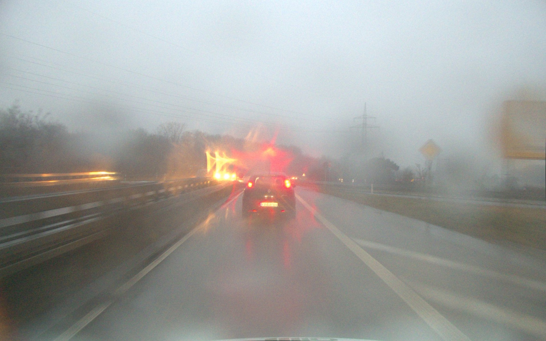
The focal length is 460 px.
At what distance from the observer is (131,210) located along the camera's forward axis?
9924 millimetres

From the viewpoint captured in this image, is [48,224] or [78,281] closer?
[78,281]

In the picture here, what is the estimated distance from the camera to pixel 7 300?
4.95 metres

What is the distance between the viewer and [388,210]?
20355mm

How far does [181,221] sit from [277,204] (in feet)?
8.72

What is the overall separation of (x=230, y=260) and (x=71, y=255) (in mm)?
2451

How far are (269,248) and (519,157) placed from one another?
8.32 meters

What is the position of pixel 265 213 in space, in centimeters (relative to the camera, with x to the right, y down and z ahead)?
(-32, 122, 1285)

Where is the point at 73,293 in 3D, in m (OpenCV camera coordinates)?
(-2.39, 1.40, 5.38)

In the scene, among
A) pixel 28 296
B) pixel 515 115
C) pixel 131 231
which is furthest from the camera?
pixel 515 115

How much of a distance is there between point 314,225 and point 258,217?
1585 millimetres

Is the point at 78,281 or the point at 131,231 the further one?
the point at 131,231

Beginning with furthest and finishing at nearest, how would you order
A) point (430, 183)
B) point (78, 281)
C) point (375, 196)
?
point (375, 196) → point (430, 183) → point (78, 281)

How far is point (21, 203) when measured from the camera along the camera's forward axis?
5.35m

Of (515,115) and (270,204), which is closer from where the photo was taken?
(270,204)

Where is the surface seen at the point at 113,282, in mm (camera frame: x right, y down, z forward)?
(-2275, 1515, 6352)

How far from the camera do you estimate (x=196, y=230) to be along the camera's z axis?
11553 mm

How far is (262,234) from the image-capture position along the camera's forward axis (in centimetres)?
1281

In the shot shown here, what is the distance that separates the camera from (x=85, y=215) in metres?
7.88

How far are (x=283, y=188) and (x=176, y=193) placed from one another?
14.1ft

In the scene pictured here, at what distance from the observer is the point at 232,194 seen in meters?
12.8

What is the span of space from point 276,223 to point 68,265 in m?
6.95

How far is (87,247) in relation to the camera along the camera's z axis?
7899mm
